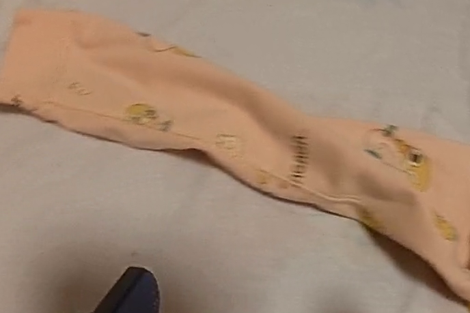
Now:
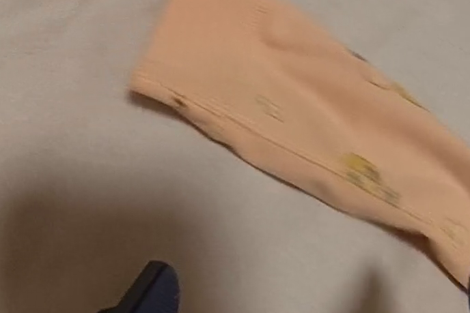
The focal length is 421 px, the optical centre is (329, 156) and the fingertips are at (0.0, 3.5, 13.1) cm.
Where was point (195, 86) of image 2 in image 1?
[27, 88]
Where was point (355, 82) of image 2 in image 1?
[141, 53]
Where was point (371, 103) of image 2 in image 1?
[150, 65]
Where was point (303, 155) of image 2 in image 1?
[99, 113]
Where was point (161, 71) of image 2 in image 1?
[5, 85]
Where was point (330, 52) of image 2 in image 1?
[123, 39]
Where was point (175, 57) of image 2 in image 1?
[15, 74]
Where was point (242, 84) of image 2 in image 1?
[60, 79]
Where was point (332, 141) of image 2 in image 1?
[123, 99]
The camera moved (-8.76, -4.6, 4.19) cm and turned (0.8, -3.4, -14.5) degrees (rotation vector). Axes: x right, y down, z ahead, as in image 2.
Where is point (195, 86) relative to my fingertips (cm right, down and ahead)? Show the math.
In image 1: (27, 88)
Lens distortion: too large to triangulate
Depth by eye ≈ 15.0 cm
Right of the camera ≈ -5.0 cm
Down from the camera ≈ -2.6 cm
Offset = (right, down, depth) − fingertips = (-5.0, -2.6, 15.0) − (0.0, 3.5, 13.1) = (-5.0, -6.1, 1.9) cm
Between the fingers? no
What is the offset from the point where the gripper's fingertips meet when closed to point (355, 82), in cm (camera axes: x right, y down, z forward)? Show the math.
In image 1: (141, 53)
Lens distortion: too large to triangulate
Depth by eye ≈ 17.9 cm
Right of the camera = (x − centre x) × depth / focal length = (355 − 329) × 17.9 / 421 = 1.1 cm
Down from the camera = (y − centre y) × depth / focal length = (82 − 156) × 17.9 / 421 = -3.1 cm
Offset = (right, down, depth) − fingertips = (1.1, -3.1, 17.9) − (0.0, 3.5, 13.1) = (1.1, -6.6, 4.8) cm
Between the fingers? no
